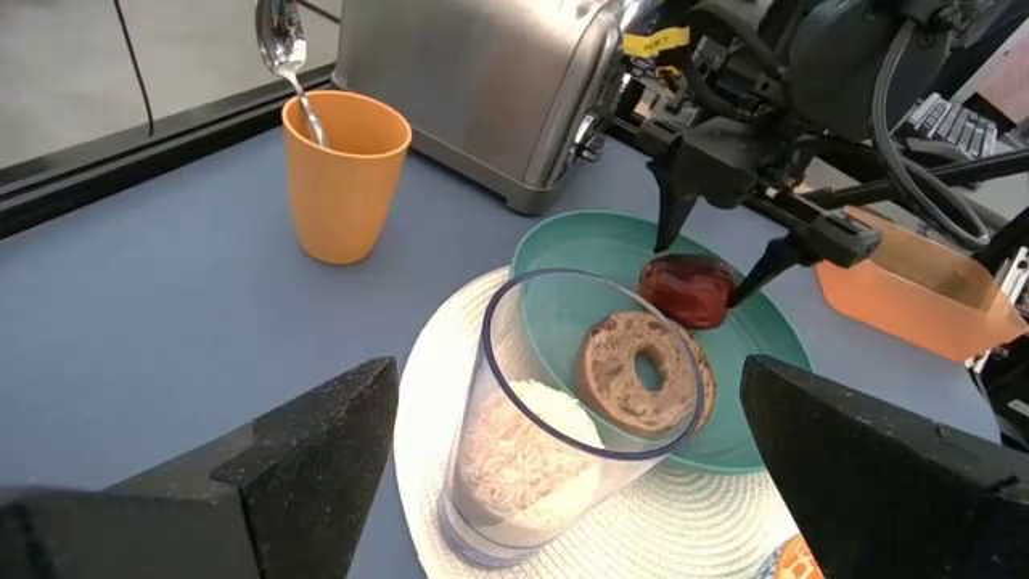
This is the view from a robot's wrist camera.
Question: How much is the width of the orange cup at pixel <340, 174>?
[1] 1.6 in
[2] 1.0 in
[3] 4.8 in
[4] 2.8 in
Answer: [4]

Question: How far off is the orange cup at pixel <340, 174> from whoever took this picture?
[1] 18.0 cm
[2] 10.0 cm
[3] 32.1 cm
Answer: [3]

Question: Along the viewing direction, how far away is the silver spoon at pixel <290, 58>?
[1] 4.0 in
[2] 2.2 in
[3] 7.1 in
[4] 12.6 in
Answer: [4]

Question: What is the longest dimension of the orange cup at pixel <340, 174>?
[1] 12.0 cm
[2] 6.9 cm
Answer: [1]

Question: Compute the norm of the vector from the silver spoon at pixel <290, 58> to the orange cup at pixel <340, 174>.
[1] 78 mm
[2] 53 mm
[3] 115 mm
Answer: [1]

